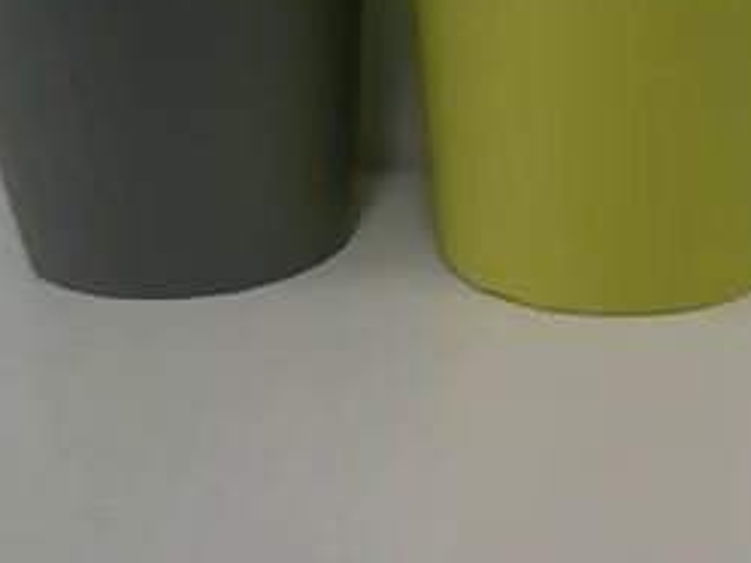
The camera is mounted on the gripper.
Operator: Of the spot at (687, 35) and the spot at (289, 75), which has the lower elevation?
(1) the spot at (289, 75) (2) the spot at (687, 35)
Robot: 1
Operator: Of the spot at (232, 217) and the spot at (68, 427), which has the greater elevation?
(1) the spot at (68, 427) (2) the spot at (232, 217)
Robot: 2
